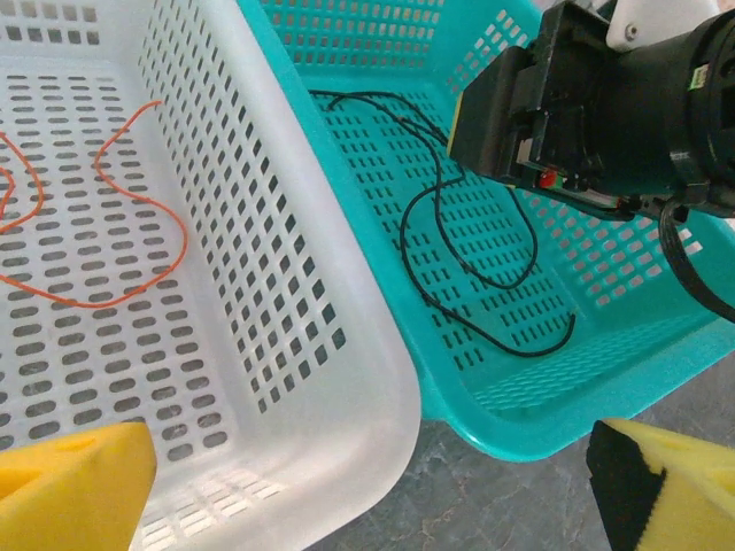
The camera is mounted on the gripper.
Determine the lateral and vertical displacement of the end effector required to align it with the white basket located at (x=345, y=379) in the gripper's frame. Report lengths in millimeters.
8 to the left, 30 down
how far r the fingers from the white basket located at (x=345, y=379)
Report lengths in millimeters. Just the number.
66
